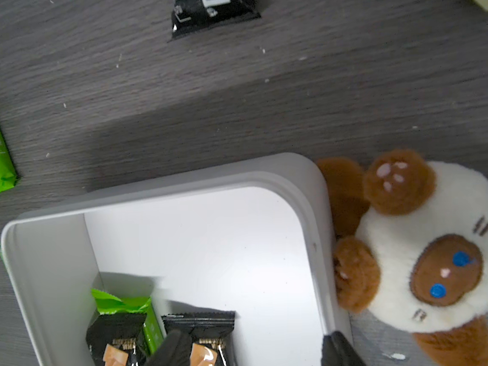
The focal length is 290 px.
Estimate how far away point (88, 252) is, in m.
0.21
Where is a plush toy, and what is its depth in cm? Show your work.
Pixel: (438, 244)
Endpoints: (384, 322), (480, 173)
Span in pixels = √((480 − 384)² + (322 − 173)²) = 177 px
Real span ≈ 7.2 cm
Depth = focal length × real span / span in pixels = 290 × 7.2 / 177 = 11.8 cm
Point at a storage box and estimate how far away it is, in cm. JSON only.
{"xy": [219, 237], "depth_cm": 18.5}
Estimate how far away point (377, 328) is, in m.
0.17
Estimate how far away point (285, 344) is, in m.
0.19
